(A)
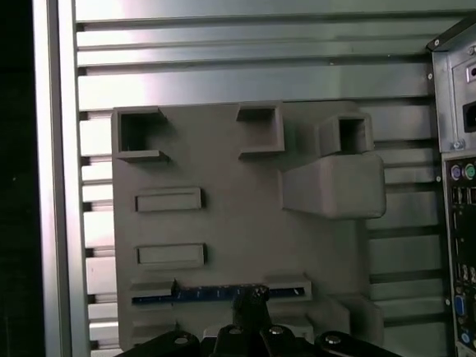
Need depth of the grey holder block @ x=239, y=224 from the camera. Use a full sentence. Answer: The estimated depth of the grey holder block @ x=239, y=224 from the camera is 0.278m.
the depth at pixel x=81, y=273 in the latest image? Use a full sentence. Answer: The scene depth at pixel x=81, y=273 in the latest image is 0.274m.
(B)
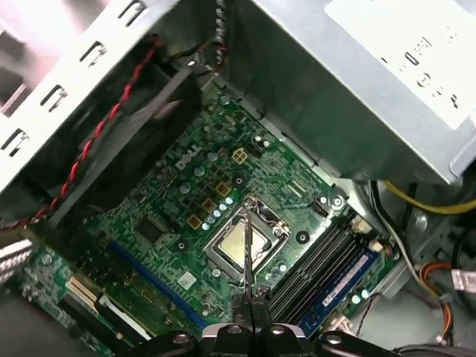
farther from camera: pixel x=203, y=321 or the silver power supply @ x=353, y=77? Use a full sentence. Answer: In this photo, of pixel x=203, y=321 and the silver power supply @ x=353, y=77, the more distant one is pixel x=203, y=321.
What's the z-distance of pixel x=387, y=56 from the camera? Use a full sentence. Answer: The camera's distance to pixel x=387, y=56 comes out to 0.144m.
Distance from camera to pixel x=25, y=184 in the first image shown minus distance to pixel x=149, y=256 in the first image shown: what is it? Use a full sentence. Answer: From the viewpoint, pixel x=25, y=184 in the first image shown is farther than pixel x=149, y=256 in the first image shown by approximately 0.774m.
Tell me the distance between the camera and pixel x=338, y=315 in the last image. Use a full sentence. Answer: The distance between the lens and pixel x=338, y=315 in the last image is 0.271m.
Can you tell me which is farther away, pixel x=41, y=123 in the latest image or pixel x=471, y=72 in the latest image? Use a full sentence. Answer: Between pixel x=41, y=123 in the latest image and pixel x=471, y=72 in the latest image, the greater distance from the camera belongs to pixel x=471, y=72 in the latest image.
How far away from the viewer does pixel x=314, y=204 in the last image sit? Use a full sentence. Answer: Pixel x=314, y=204 in the last image sits 0.287m from the camera.
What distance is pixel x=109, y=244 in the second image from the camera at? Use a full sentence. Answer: In camera coordinates, pixel x=109, y=244 in the second image has a depth of 0.269m.
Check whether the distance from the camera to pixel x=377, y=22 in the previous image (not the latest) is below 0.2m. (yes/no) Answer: no
